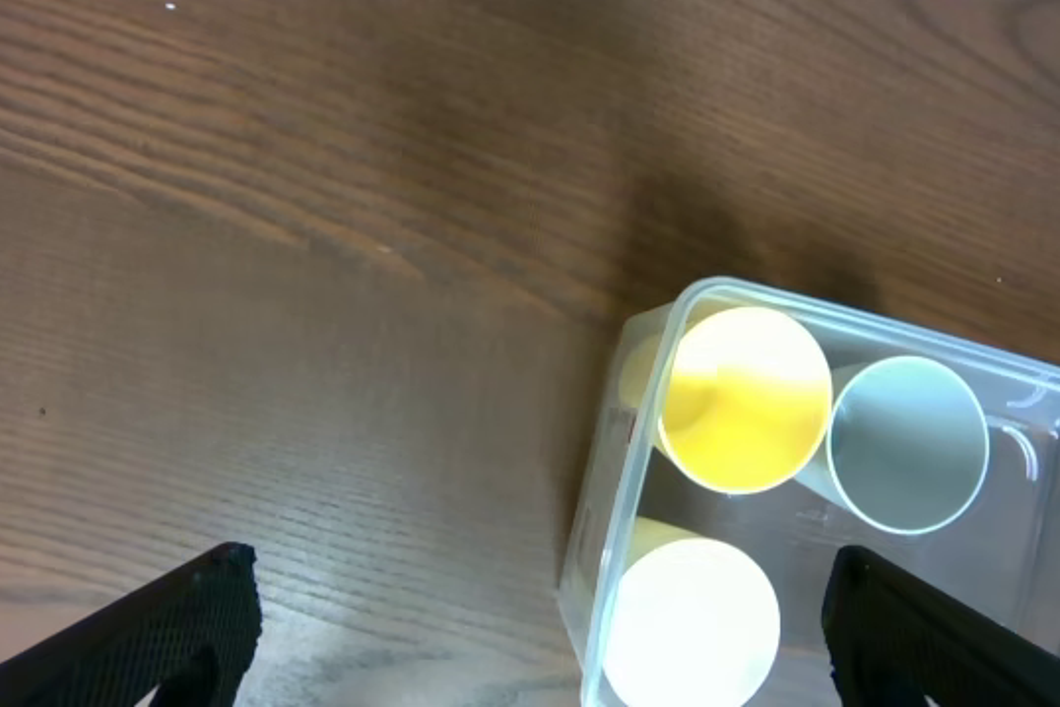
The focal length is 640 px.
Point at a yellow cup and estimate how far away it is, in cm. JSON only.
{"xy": [745, 418], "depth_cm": 31.5}
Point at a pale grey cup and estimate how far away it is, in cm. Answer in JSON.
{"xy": [897, 467], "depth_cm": 31.0}
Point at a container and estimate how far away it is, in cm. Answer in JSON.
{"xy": [1043, 558], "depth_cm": 39.4}
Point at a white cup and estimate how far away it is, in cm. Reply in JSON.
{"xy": [696, 621], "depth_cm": 25.5}
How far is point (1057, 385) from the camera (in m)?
0.280
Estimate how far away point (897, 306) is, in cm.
37.2
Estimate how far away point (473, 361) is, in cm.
32.8
